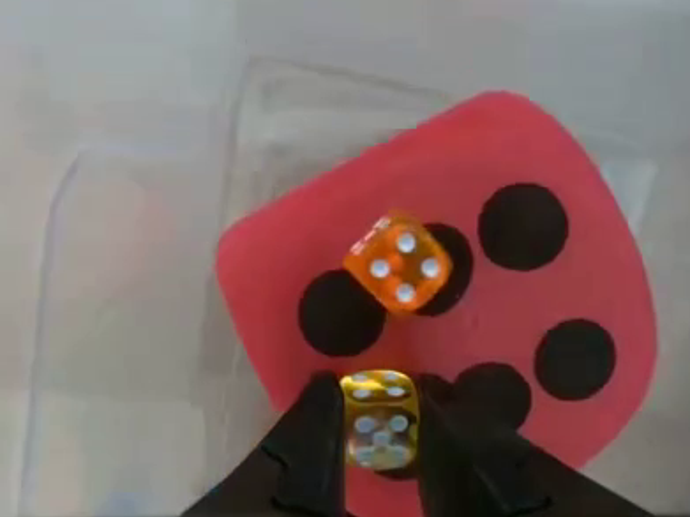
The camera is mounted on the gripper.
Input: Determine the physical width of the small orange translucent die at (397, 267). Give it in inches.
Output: Approximately 0.7 in.
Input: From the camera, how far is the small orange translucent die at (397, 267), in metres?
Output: Approximately 0.108 m.
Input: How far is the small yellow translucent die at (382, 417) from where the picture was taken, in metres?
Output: Approximately 0.098 m.
